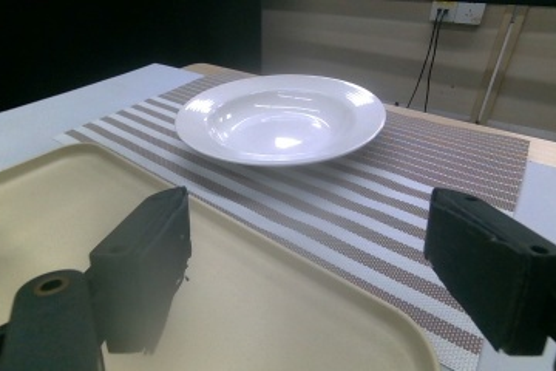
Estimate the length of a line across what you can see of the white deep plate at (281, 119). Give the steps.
Real span ≈ 20.1 cm
Opposite edges: (176, 121), (383, 121)
Span in pixels = 383 − 176 = 207 px
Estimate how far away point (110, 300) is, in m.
0.066
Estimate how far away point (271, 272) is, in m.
0.216
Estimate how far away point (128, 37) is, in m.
0.866
